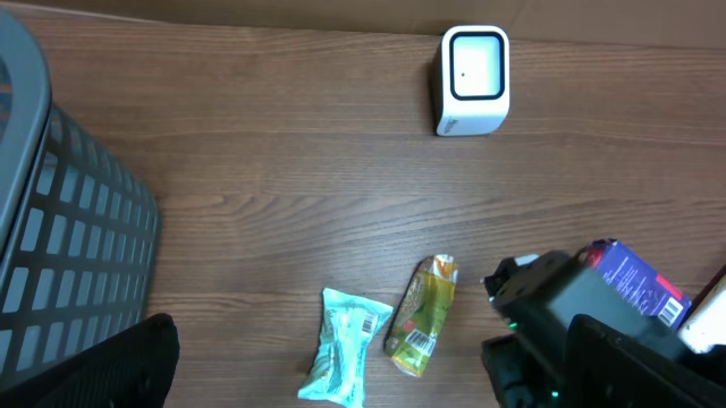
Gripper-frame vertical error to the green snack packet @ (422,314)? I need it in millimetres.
227 down
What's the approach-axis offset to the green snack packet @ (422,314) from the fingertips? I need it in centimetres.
25.5
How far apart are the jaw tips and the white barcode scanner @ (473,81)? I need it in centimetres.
44.1
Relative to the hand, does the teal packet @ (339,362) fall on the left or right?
left
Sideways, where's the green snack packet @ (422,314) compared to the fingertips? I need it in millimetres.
65 to the right
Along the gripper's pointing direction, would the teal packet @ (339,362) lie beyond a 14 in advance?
no
